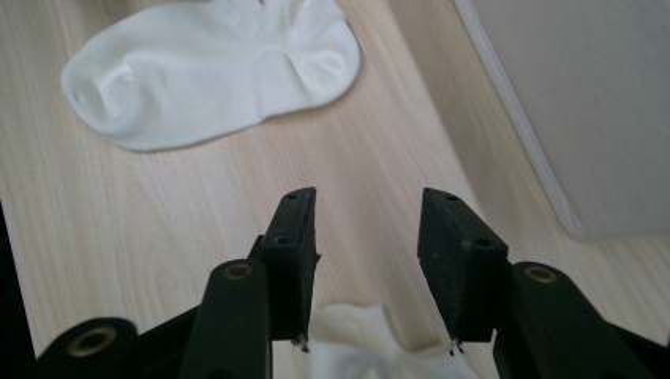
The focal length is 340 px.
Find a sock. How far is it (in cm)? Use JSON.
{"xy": [214, 71], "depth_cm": 19.6}
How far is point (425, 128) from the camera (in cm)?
18.9
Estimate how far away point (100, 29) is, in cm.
20.6
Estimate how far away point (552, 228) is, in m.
0.178
